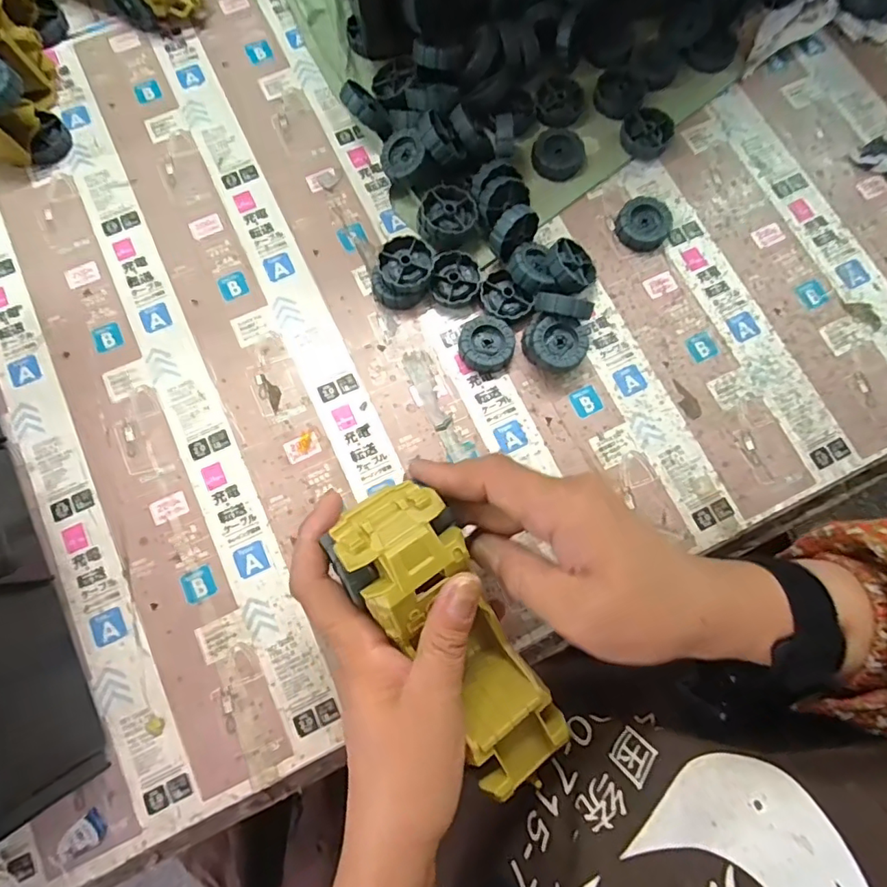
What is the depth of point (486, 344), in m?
0.368
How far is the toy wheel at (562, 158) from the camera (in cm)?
40.8
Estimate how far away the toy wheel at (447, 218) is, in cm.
38.6
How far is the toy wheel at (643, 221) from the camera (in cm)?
39.4
